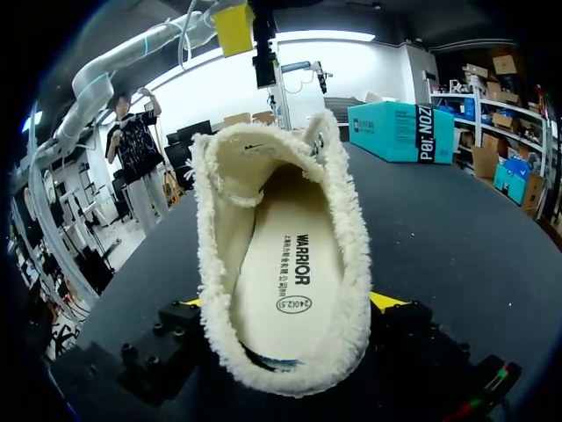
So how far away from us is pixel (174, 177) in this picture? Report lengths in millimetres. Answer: 2332 mm
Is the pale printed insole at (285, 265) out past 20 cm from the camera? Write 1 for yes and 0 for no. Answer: 0
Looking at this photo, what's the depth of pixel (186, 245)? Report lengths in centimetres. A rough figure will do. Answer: 19 cm
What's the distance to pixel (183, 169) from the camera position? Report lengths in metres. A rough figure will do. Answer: 2.06 m
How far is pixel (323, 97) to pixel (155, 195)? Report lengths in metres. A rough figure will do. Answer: 2.77 m
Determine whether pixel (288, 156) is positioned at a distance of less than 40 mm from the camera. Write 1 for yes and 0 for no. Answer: 0
